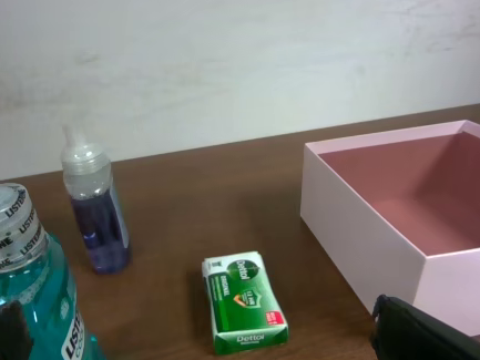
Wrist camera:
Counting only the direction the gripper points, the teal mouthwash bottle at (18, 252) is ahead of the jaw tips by six centimetres.
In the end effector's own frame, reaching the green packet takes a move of three centimetres right, fourteen centimetres down and thirteen centimetres forward.
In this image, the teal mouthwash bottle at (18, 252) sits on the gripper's left.
